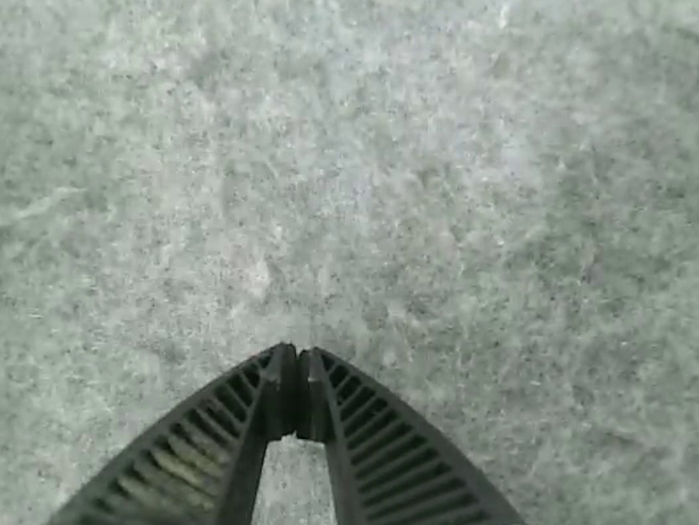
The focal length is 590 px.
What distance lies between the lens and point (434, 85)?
14.6 cm

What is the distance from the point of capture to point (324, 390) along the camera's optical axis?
116 millimetres

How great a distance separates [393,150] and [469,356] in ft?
0.171

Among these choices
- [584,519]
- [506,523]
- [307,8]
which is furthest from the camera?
[307,8]

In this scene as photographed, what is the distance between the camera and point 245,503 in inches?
3.94

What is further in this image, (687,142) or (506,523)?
(687,142)

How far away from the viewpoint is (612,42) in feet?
0.479

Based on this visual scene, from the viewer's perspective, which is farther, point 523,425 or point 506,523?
point 523,425

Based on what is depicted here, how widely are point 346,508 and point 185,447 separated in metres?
0.028

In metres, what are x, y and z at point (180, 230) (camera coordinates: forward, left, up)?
(0.144, 0.041, 0.008)

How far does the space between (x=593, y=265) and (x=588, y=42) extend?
0.055 metres

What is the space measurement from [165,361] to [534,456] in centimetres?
8.7

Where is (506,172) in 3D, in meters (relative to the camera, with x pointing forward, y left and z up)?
(0.142, -0.037, 0.021)

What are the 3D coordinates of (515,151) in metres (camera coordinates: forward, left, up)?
(0.143, -0.040, 0.026)

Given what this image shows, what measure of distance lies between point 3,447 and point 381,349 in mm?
91

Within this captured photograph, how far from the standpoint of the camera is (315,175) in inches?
5.66

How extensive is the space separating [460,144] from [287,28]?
53mm

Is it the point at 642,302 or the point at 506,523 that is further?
the point at 642,302

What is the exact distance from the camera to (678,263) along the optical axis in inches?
5.40

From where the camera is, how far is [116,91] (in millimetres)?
150

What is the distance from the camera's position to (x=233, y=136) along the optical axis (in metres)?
0.146

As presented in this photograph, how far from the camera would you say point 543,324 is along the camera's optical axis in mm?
136

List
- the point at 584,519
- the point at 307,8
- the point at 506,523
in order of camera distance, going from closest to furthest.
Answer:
the point at 506,523, the point at 584,519, the point at 307,8
